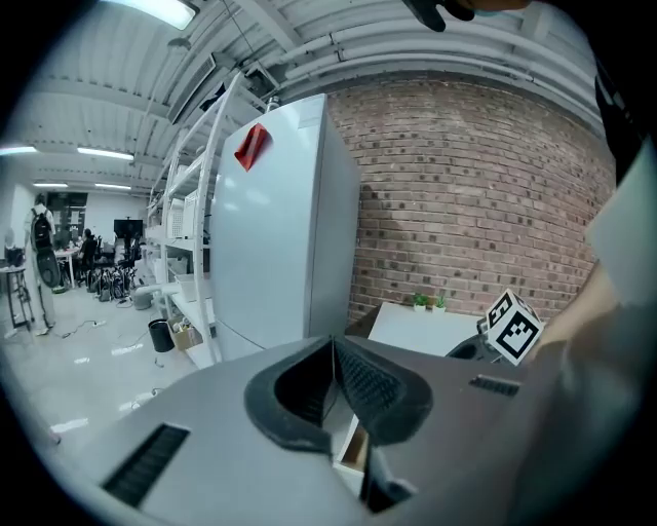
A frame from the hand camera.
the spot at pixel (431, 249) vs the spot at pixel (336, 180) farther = The spot at pixel (431, 249)
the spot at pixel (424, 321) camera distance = 25.1 inches
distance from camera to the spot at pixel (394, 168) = 31.3 inches
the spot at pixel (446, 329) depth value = 21.7 inches
